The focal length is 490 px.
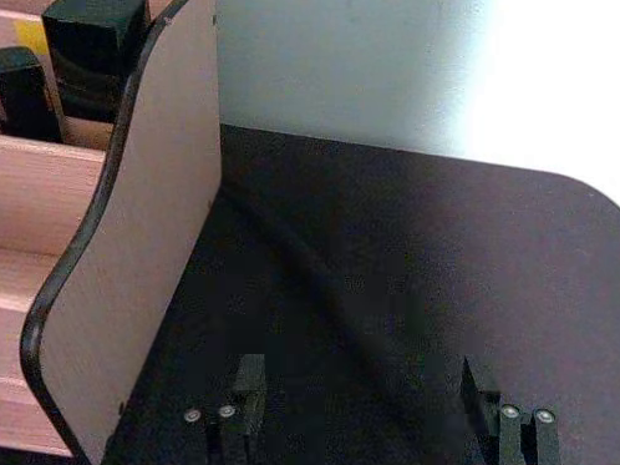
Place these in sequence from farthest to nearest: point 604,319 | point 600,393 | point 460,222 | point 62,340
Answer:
point 460,222
point 604,319
point 600,393
point 62,340

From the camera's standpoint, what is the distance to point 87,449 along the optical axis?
0.192 metres

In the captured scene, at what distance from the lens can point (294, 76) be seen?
0.372 metres

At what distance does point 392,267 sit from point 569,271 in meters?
0.118

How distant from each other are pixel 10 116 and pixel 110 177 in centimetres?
6.2

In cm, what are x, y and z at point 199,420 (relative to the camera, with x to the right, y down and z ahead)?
(-3.0, 5.1, 13.7)

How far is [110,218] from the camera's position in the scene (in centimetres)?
17.6

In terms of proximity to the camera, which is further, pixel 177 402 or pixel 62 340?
pixel 177 402

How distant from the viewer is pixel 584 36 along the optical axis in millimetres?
328

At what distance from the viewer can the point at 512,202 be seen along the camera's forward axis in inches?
13.76

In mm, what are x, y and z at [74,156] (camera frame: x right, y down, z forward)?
(-86, -28, 183)

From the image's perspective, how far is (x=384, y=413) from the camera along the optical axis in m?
0.232

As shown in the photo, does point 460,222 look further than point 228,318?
Yes

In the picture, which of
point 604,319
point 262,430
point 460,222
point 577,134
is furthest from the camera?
point 577,134

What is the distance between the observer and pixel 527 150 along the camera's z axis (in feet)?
1.315

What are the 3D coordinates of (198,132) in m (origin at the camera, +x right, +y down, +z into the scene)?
(-0.060, -0.054, 0.266)

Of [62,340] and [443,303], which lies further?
[443,303]

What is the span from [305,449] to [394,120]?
26.4 centimetres

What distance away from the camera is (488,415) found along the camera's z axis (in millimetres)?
136

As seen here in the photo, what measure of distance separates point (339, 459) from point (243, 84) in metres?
0.278

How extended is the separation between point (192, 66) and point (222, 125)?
0.153 metres

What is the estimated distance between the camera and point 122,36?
0.175 meters

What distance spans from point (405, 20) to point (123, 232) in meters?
0.247
